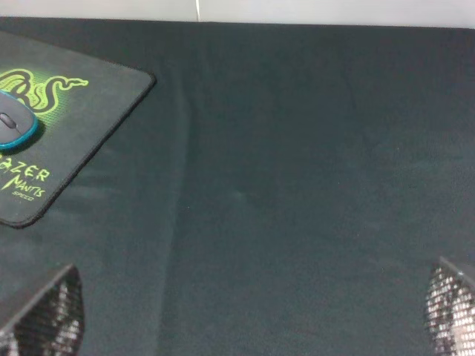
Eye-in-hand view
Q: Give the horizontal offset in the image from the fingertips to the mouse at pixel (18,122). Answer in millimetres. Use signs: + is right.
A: -233
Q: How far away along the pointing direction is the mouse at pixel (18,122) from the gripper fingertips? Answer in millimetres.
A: 367
